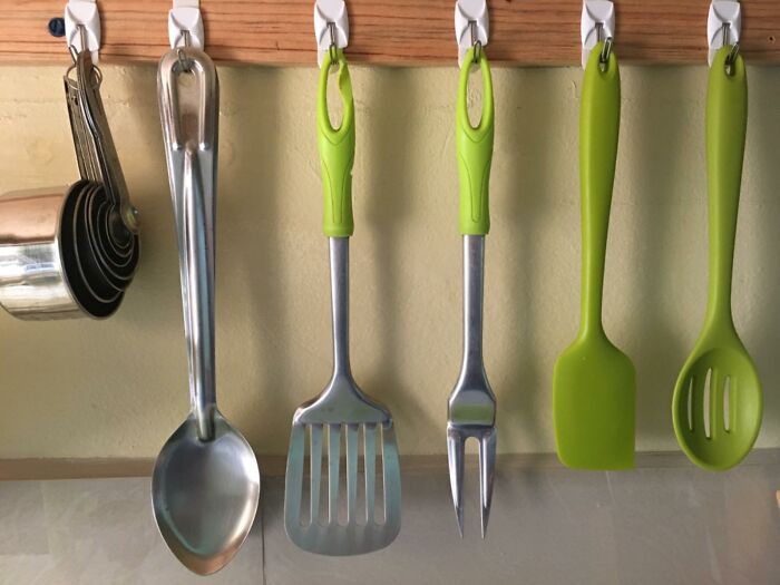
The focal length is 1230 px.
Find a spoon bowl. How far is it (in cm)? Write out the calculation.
Position in the image: (205, 494)
Opposite edges: (202, 574), (215, 412)
Apparent size = √((215 − 202)² + (574 − 412)²) = 163 px
Actual size ≈ 10.5 cm
Depth = focal length × actual size / apparent size = 1230 × 10.5 / 163 = 79.2 cm
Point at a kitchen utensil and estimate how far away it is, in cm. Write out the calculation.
Position in the image: (205, 439)
Opposite edges: (187, 47), (205, 573)
Apparent size = √((205 − 187)² + (573 − 47)²) = 526 px
Actual size ≈ 33.9 cm
Depth = focal length × actual size / apparent size = 1230 × 33.9 / 526 = 79.3 cm
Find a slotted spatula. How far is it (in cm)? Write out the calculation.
Position in the image: (342, 389)
Opposite edges: (338, 50), (342, 554)
Apparent size = √((342 − 338)² + (554 − 50)²) = 504 px
Actual size ≈ 32.9 cm
Depth = focal length × actual size / apparent size = 1230 × 32.9 / 504 = 80.3 cm
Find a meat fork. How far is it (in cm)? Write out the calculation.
Position in the image: (474, 231)
Opposite edges: (460, 535), (474, 50)
Apparent size = √((474 − 460)² + (535 − 50)²) = 485 px
Actual size ≈ 30.8 cm
Depth = focal length × actual size / apparent size = 1230 × 30.8 / 485 = 78.1 cm
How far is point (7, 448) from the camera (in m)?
0.817
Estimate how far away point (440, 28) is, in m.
0.770
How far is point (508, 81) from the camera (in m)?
0.795
